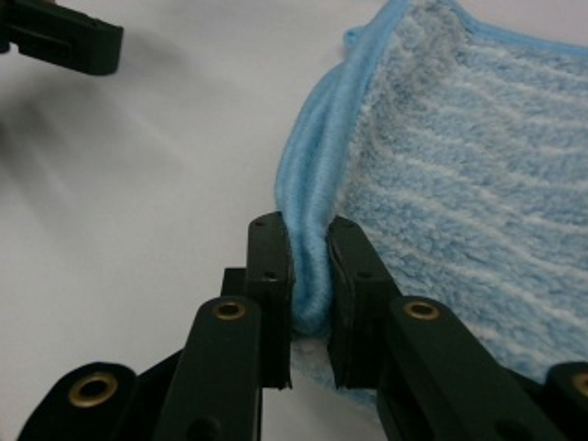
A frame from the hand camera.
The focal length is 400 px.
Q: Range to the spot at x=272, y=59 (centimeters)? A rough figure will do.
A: 22 cm
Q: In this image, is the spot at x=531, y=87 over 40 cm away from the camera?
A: no
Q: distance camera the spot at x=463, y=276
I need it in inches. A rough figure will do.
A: 4 in
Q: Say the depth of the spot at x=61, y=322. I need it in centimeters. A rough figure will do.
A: 16 cm
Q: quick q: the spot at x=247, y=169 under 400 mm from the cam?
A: yes
